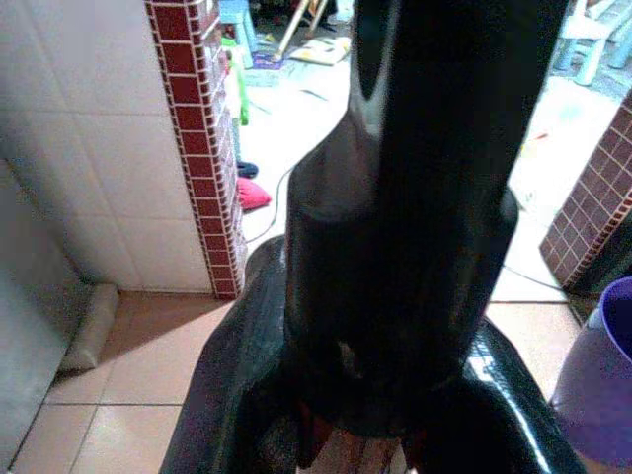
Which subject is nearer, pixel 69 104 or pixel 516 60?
pixel 516 60

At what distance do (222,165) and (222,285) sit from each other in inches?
13.48

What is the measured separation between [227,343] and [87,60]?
0.75 m

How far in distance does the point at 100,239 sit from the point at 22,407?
36.3 centimetres

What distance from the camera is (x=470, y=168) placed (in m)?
0.05

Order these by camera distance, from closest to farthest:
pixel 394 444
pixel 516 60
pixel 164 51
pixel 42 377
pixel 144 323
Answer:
pixel 516 60
pixel 394 444
pixel 164 51
pixel 42 377
pixel 144 323

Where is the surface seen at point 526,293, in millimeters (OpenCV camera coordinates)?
(553, 155, 1066)

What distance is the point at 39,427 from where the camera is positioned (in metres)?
0.80

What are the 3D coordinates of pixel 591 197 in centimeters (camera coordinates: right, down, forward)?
(67.2, -9.2, 98.8)

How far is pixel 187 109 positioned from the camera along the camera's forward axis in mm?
696

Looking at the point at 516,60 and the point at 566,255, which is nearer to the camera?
the point at 516,60

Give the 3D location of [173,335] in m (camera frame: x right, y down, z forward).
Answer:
(-0.344, 0.236, 0.949)

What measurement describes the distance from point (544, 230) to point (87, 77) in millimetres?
1261

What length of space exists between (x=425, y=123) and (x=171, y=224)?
0.90 meters

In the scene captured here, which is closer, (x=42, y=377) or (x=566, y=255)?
(x=42, y=377)

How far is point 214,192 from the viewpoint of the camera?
2.668ft

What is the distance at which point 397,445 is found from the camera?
0.225ft

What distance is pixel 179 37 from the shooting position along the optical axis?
0.62 meters

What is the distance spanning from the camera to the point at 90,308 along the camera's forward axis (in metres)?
0.92

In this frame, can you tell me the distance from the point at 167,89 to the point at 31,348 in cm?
52.6

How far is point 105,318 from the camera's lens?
937 millimetres

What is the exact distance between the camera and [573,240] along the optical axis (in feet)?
3.42

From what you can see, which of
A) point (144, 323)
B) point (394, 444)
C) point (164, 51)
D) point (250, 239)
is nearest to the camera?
point (394, 444)
